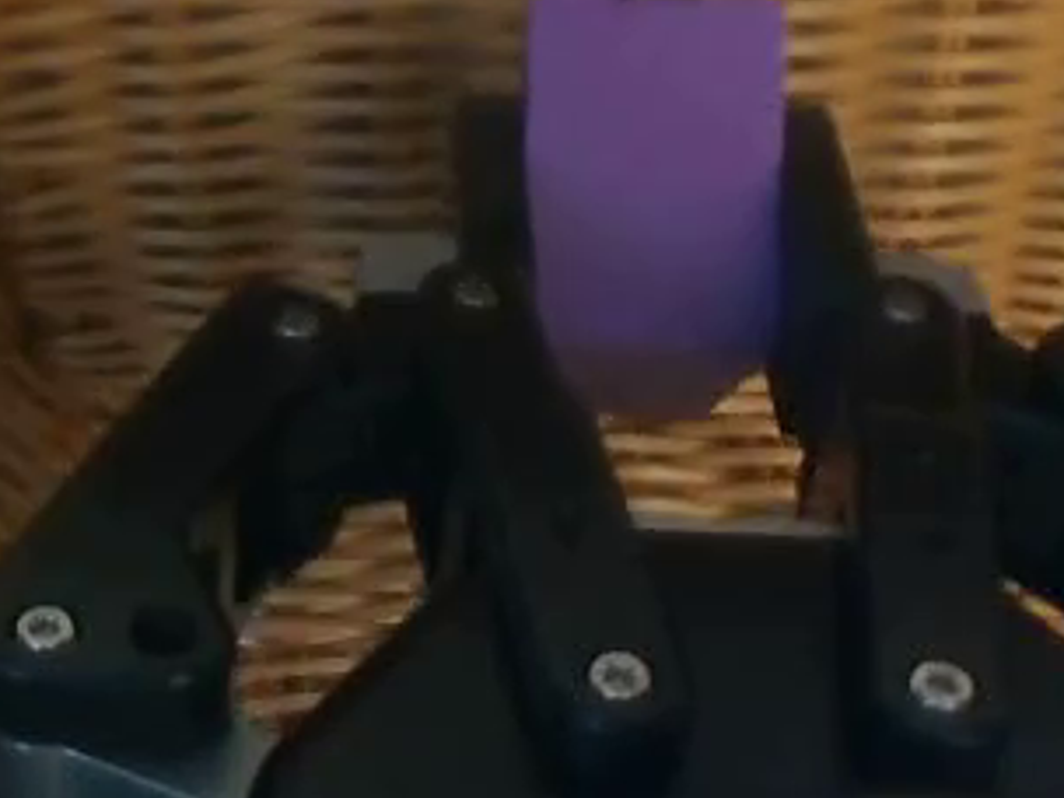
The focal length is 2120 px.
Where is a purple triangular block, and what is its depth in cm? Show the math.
Pixel: (652, 201)
Edge pixels: (525, 202), (780, 211)
Size in the image = √((780 - 525)² + (211 - 202)²) = 255 px
True size ≈ 2.5 cm
Depth = focal length · true size / size in the image = 2120 · 2.5 / 255 = 20.8 cm
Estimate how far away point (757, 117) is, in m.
0.208
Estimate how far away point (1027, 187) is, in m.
0.311
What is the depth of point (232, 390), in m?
0.176
